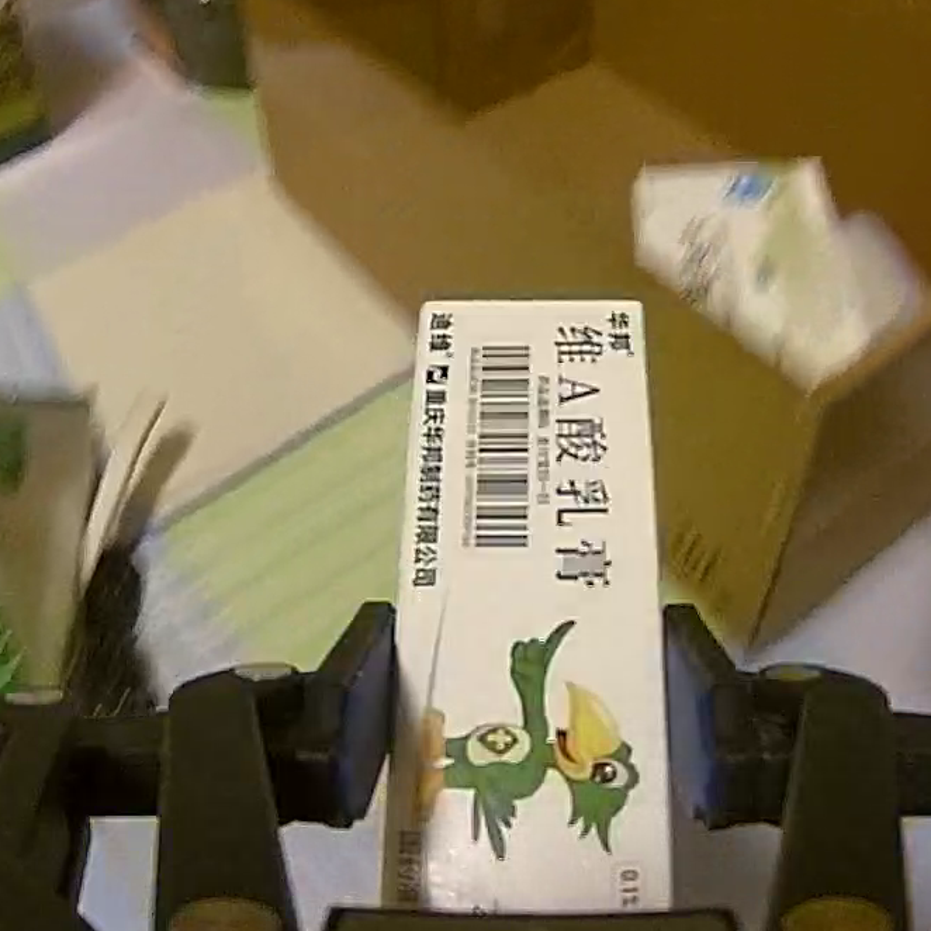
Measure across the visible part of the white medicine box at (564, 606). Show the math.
Physical span ≈ 3.8 cm
Opposite edges: (398, 606), (661, 606)
Apparent span = 661 - 398 = 263 px
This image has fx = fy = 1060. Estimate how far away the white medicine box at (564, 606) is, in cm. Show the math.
Depth = focal length × physical span / apparent span = 1060 × 3.8 / 263 = 15.3 cm
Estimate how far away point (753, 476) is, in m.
0.296
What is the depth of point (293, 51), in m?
0.403
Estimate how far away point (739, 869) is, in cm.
27.2
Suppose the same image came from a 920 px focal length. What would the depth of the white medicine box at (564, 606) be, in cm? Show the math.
Depth = focal length × physical span / apparent span = 920 × 3.8 / 263 = 13.3 cm
